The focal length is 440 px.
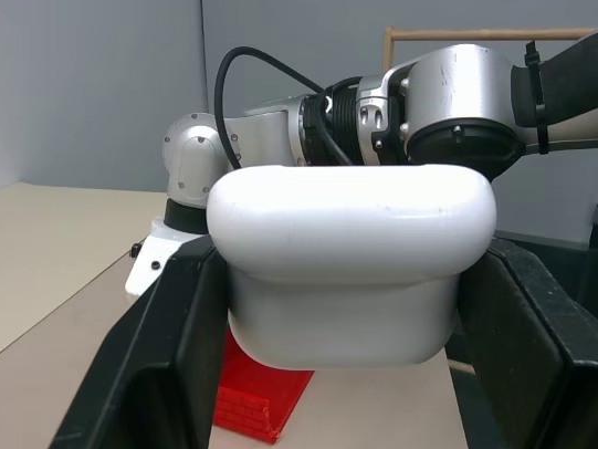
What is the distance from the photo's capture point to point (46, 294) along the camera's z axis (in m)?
0.440

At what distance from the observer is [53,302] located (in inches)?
16.81

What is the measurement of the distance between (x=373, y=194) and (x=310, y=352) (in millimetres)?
38

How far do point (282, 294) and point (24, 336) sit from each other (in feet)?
1.266

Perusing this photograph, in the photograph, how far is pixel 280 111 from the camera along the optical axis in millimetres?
292

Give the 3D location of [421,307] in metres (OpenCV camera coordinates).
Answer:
(0.024, 0.016, 0.086)

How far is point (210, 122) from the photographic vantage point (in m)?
0.303

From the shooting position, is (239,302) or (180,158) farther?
(180,158)

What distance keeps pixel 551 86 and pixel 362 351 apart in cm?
23.3

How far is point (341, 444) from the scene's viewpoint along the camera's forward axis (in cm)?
27.1

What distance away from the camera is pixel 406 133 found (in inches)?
10.58

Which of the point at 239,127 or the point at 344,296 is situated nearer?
the point at 344,296

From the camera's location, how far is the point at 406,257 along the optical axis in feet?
0.242

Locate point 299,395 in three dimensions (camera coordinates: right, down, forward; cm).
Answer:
(0.0, 12.0, 30.6)

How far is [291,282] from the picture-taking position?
8.0cm

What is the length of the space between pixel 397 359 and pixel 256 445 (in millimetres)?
219

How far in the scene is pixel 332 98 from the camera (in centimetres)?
28.7

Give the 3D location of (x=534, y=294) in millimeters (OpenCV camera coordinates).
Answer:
(36, 11, 67)

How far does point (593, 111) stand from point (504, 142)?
1.94 inches
